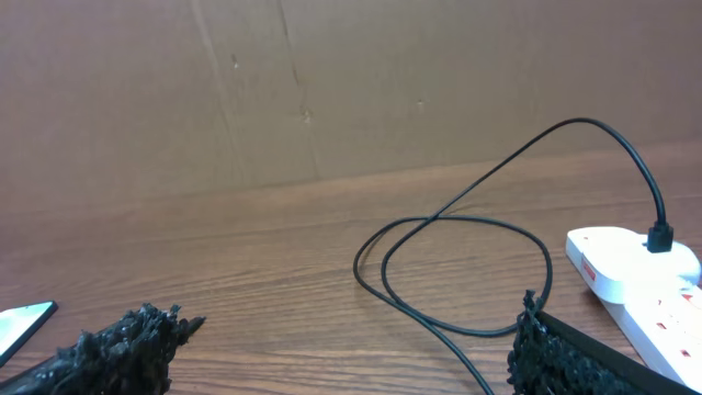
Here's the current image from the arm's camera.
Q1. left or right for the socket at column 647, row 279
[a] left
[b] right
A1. b

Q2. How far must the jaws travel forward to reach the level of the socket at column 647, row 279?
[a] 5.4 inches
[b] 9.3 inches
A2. a

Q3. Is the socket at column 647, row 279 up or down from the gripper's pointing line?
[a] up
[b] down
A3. b

